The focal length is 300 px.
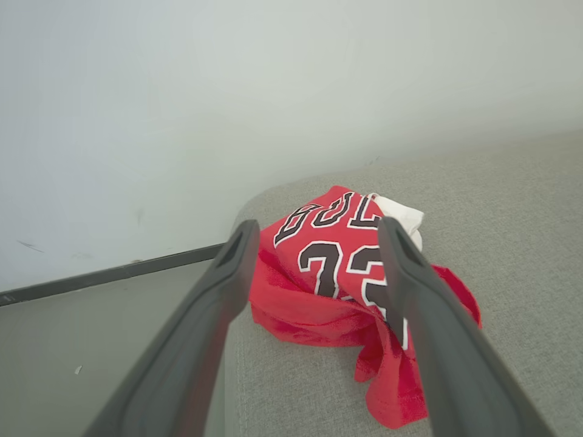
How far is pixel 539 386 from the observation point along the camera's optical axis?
0.22m

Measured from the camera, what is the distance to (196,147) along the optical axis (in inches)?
23.22

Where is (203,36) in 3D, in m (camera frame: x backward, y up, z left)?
(-0.478, 0.291, 0.141)

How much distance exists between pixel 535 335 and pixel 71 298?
864 millimetres

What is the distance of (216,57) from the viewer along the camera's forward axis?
0.50 m

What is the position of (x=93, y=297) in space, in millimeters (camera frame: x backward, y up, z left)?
(-708, -184, 460)

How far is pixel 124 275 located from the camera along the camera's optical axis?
735 mm

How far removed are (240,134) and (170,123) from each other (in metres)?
0.13

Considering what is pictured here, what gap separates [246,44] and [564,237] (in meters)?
0.51

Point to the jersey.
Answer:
[333, 266]

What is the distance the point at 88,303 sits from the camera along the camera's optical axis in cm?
69.7

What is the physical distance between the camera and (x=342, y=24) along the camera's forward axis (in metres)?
0.49

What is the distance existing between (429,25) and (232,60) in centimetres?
34.0

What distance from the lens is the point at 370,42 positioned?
510 millimetres

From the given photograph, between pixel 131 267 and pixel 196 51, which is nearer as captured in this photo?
pixel 196 51

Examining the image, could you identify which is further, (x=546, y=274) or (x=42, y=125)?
(x=42, y=125)

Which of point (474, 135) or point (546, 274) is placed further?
point (474, 135)

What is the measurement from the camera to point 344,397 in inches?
7.91
